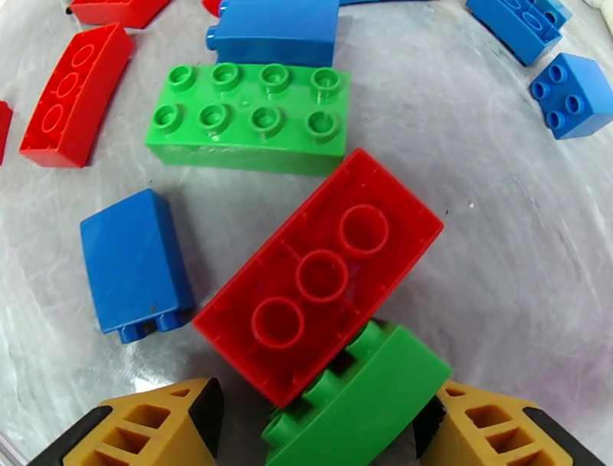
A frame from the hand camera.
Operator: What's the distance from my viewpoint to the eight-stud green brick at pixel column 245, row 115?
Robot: About 8.9 centimeters
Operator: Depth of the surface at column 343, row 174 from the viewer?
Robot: About 8.3 centimeters
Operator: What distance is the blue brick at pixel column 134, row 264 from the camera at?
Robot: About 8.5 centimeters
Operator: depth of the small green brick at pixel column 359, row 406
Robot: About 6.4 centimeters
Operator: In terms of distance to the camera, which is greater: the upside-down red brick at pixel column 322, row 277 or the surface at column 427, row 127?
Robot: The surface at column 427, row 127
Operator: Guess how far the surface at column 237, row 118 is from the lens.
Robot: About 8.9 centimeters
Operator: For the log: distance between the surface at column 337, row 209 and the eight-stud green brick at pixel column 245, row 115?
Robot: About 3.9 centimeters
